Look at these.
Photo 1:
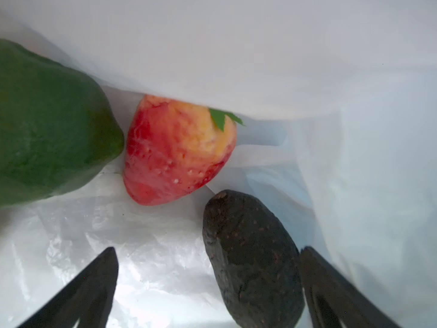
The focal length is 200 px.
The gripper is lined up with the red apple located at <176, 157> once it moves 1.5cm to the left and 3.6cm up.
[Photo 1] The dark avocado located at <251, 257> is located 2.8cm from the end effector's fingertips.
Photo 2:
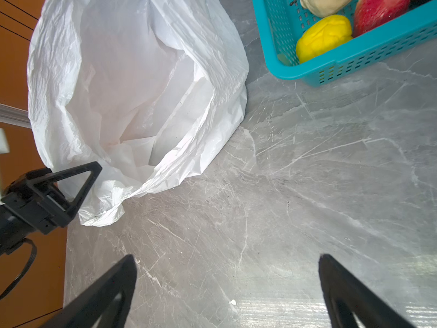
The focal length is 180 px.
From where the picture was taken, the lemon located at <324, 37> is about 21.8cm away.
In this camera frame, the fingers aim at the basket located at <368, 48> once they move up.
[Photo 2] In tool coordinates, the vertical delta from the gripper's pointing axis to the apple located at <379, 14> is 12.9cm up.
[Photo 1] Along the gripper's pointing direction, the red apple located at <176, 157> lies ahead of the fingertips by 2.5cm.
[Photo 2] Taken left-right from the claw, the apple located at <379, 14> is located 17.1cm to the right.
